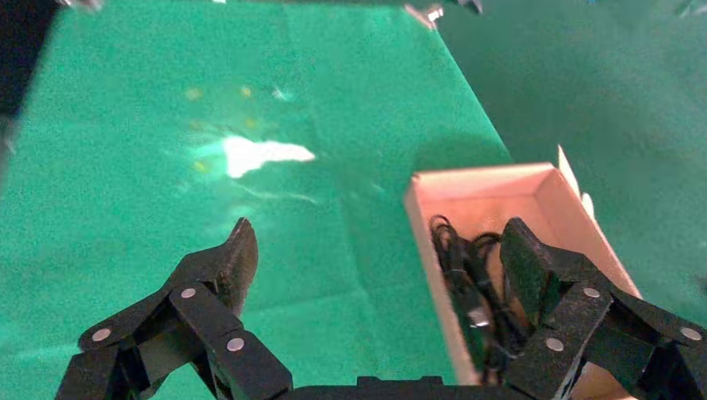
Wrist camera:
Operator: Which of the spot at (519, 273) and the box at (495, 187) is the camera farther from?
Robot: the box at (495, 187)
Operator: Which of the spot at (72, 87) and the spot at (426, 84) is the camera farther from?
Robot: the spot at (426, 84)
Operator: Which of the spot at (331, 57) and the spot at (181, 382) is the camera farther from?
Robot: the spot at (331, 57)
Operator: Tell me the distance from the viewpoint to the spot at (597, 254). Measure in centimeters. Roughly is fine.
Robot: Estimated at 41 centimeters.
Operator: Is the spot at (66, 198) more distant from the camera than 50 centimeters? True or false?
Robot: false
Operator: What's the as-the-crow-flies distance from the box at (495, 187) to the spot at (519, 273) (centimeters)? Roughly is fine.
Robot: The distance is about 35 centimeters.
